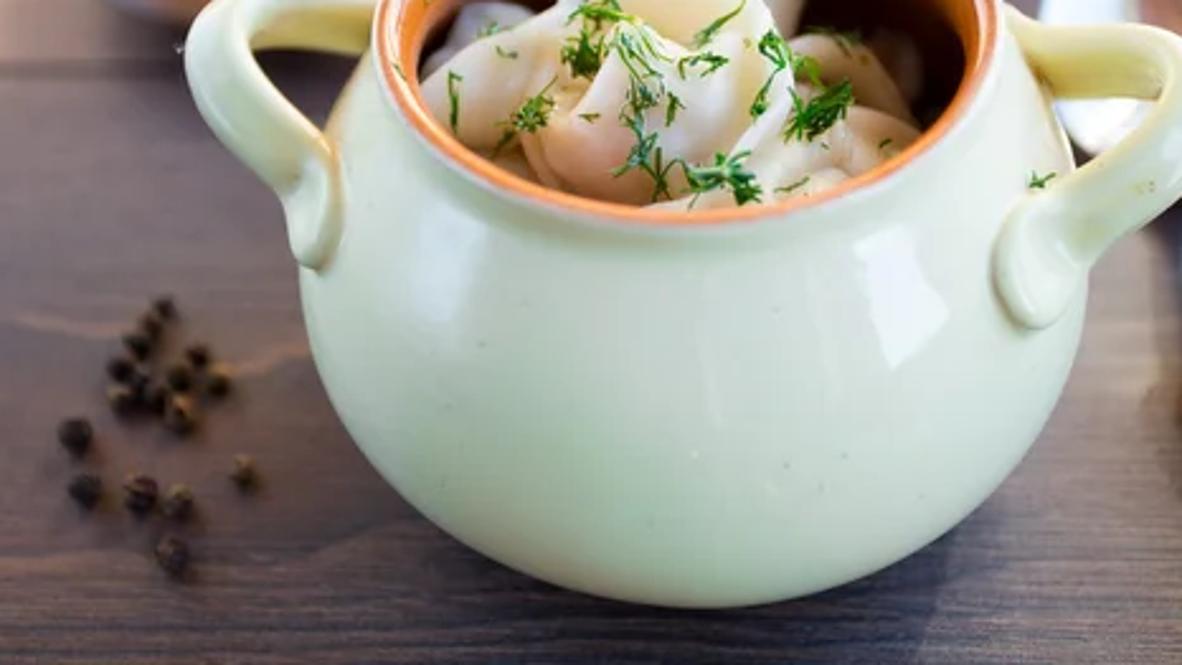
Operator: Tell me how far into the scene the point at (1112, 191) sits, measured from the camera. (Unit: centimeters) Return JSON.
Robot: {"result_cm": 36.3}
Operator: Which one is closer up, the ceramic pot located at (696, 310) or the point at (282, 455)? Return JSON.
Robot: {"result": "ceramic pot located at (696, 310)"}
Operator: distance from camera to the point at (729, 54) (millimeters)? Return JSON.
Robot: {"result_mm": 386}
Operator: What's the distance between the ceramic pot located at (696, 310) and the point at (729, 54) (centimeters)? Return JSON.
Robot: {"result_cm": 5.4}
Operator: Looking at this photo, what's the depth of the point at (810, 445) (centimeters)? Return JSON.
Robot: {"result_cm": 35.4}
